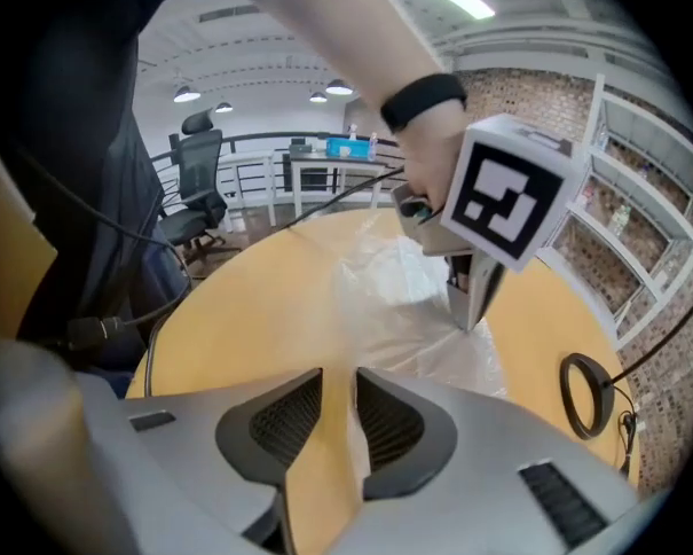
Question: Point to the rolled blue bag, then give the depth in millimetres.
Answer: not in view

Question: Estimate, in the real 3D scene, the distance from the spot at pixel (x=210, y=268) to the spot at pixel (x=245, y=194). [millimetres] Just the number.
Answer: 1436

